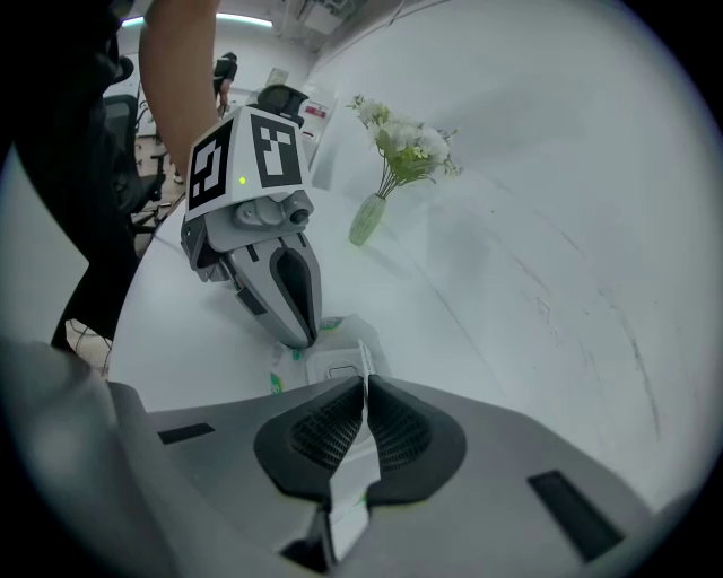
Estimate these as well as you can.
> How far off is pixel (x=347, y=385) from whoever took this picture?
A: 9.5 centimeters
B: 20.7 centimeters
A
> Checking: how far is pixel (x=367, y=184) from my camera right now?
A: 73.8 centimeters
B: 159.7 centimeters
A
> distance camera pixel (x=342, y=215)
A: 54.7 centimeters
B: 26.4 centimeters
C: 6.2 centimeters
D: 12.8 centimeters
A
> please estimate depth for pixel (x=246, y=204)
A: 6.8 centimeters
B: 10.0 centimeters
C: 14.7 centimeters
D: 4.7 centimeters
B
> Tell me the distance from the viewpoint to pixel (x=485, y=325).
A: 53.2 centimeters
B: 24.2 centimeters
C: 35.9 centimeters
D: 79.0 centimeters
C
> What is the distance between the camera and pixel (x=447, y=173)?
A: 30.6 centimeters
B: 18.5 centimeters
A
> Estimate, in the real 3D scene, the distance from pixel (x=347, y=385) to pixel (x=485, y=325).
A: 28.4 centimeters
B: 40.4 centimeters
B
